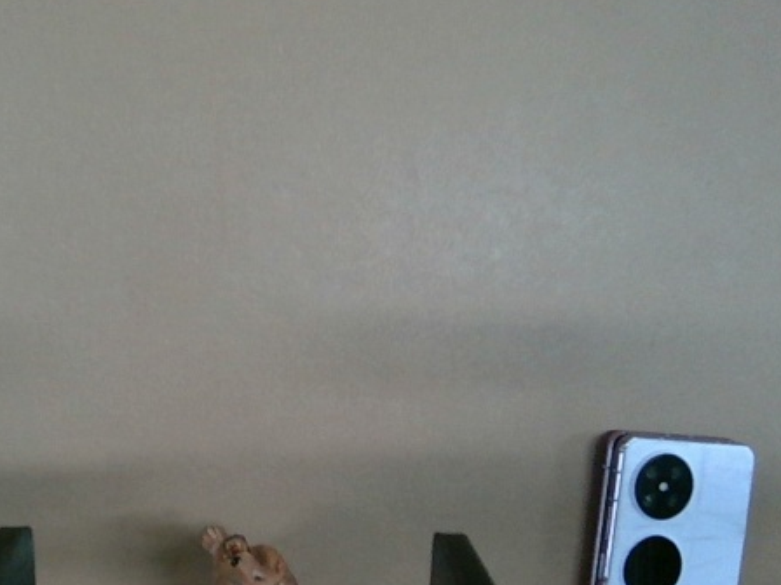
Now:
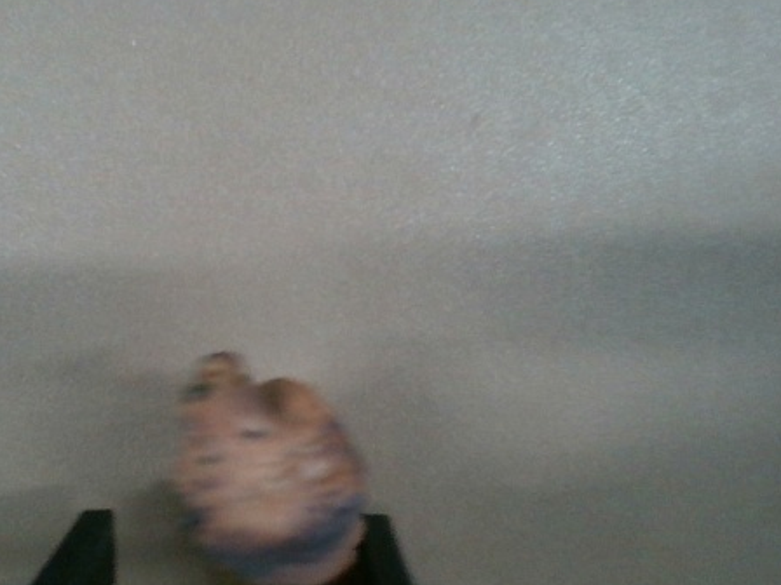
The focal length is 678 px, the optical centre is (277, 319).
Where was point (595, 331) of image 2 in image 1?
[416, 501]
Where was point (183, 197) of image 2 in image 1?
[193, 427]
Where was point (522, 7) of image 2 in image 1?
[379, 331]
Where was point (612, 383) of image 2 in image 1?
[426, 530]
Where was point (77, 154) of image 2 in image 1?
[134, 402]
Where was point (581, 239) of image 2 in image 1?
[409, 451]
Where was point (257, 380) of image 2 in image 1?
[229, 530]
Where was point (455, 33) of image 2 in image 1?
[344, 343]
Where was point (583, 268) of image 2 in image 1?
[410, 467]
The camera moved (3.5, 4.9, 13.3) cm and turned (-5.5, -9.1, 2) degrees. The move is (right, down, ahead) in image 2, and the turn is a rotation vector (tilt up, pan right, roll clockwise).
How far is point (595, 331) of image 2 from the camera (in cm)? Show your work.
Same point in image 1: (416, 501)
Lens distortion: small
Corrected for the turn = (416, 501) rotated by (5.5, 9.1, -2) degrees = (534, 433)
Disparity in y = 433 - 331 = 102 px
Pixels from centre = 433 - 319 = 114 px
Depth = (focal length · move down - pixels from centre · move ahead) / disparity = (678 · 4.9 - 114 · 13.3) / 102 = (3322.2 - 1516.2) / 102 = 1806 / 102 = 17.7 cm
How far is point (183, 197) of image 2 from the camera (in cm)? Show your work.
Same point in image 1: (193, 427)
Lens distortion: small
Corrected for the turn = (193, 427) rotated by (5.5, 9.1, -2) degrees = (304, 361)
Disparity in y = 361 - 197 = 164 px
Pixels from centre = 361 - 319 = 42 px
Depth = (focal length · move down - pixels from centre · move ahead) / disparity = (678 · 4.9 - 42 · 13.3) / 164 = (3322.2 - 558.6) / 164 = 2763.6 / 164 = 16.9 cm
